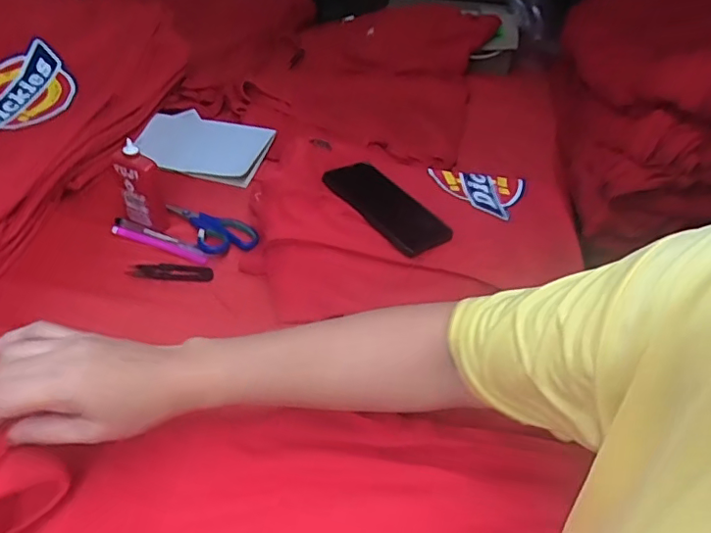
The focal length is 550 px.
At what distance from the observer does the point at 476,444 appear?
1.497ft

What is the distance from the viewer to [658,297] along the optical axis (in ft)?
0.838

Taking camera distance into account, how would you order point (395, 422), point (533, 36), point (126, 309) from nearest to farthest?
1. point (395, 422)
2. point (126, 309)
3. point (533, 36)

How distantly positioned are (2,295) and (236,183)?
321 mm

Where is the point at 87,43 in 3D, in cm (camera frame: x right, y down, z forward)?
(-40.6, -33.8, 83.8)

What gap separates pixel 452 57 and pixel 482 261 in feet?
1.845

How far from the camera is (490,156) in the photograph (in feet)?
3.096

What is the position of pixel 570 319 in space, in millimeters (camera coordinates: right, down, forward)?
(119, 30, 306)

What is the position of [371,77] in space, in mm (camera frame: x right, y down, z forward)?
(27, -331, 968)

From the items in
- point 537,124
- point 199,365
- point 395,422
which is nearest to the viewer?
point 199,365

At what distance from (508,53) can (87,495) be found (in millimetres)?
1000

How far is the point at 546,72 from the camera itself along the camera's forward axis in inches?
39.53

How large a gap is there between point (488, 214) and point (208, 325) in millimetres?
365

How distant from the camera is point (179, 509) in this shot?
1.326 feet

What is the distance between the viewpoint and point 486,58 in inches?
42.01

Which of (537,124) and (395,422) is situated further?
(537,124)

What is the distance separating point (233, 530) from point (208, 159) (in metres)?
0.551

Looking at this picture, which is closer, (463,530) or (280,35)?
(463,530)

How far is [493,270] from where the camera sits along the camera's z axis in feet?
2.054

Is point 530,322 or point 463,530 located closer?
point 530,322

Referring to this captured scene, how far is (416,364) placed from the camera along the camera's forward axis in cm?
40.6

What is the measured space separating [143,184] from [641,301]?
0.562m

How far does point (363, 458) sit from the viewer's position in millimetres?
442
